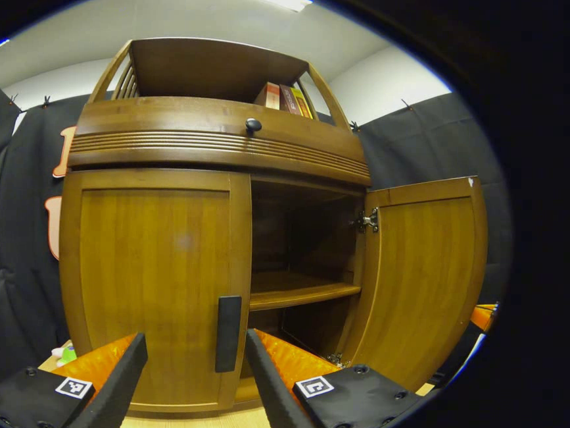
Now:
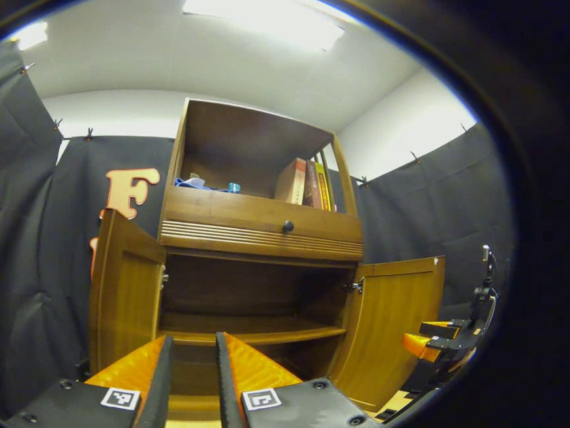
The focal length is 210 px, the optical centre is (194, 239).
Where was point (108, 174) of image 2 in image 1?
[62, 133]
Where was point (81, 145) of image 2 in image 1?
[37, 113]
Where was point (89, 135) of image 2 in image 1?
[45, 102]
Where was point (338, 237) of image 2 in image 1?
[333, 150]
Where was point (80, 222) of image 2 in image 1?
[37, 187]
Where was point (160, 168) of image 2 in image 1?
hidden
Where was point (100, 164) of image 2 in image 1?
[55, 126]
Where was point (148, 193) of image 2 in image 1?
hidden
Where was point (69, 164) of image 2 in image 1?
[25, 133]
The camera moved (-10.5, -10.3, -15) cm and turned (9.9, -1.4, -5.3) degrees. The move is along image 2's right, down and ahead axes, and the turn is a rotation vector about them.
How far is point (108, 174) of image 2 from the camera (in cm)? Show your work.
Match in image 1: (62, 133)
Lens distortion: too large to triangulate
Depth ≈ 100.0 cm
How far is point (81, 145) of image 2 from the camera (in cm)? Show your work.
Match in image 1: (37, 113)
Lens distortion: too large to triangulate
Depth ≈ 102.4 cm
